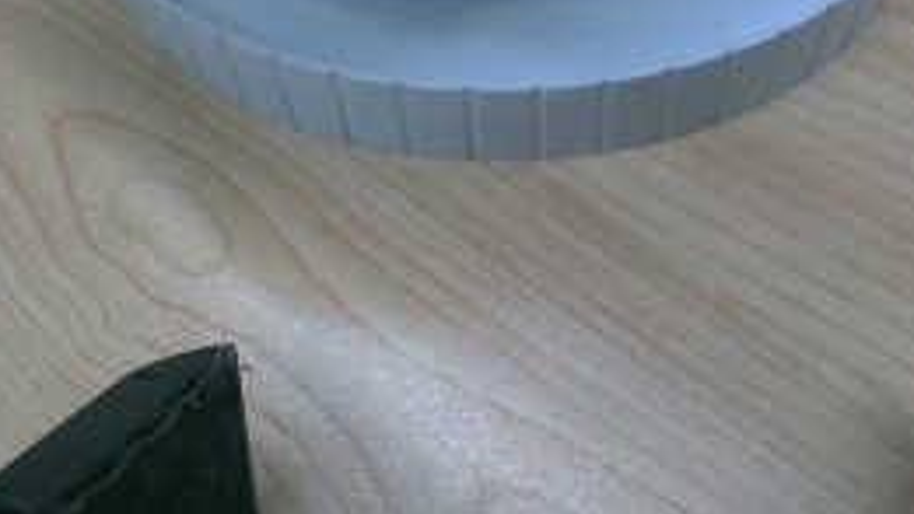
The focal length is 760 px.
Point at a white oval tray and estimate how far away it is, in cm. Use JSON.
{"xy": [586, 43], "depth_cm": 11.8}
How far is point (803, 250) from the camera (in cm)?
11.6
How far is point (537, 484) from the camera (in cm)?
9.9
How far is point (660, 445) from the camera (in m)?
0.101
